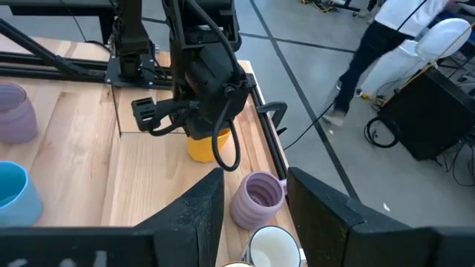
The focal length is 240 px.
> If the camera were centred on the pale grey-blue mug at pixel (20, 201) and should pan to centre the white blue-patterned mug at pixel (272, 251), which pan direction would be an error, left or right?
Left
> Which way, right or left in the camera view, would the lavender mug at pixel (251, 204) need to slide to close the horizontal gap with the pale grey-blue mug at pixel (20, 201)?
Left
> If this image were rotated 180 degrees, which side of the gripper would the white blue-patterned mug at pixel (272, 251) be on, right or left?
Left
